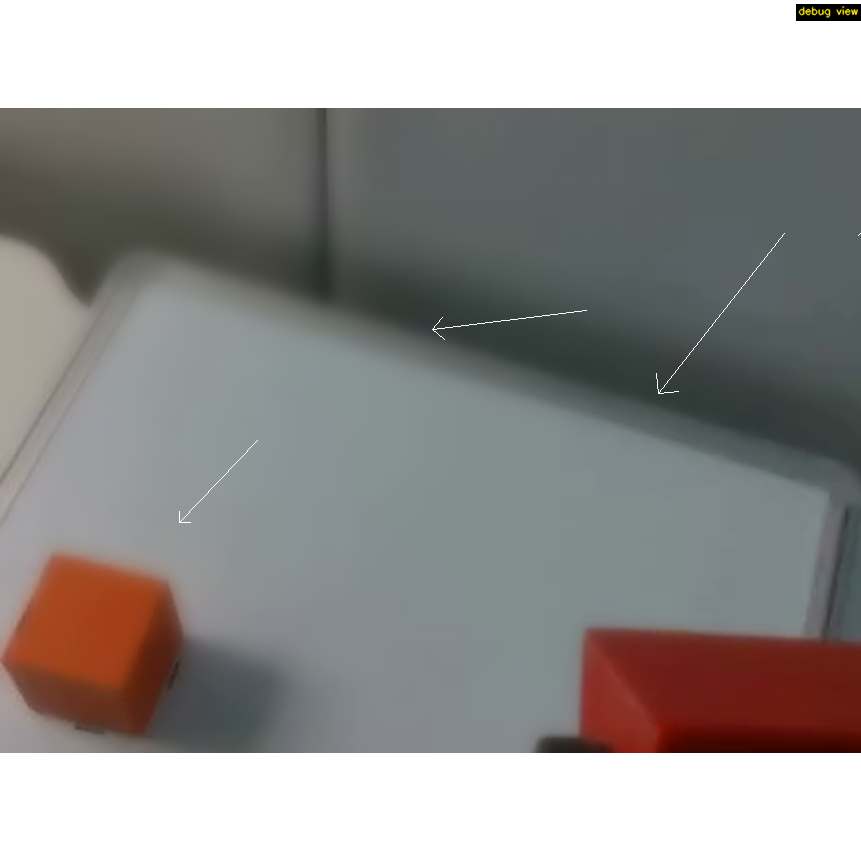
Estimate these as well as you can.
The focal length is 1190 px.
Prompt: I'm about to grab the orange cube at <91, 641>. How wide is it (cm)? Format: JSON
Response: {"answer_cm": 7.1}

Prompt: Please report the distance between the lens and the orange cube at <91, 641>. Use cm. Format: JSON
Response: {"answer_cm": 47.2}

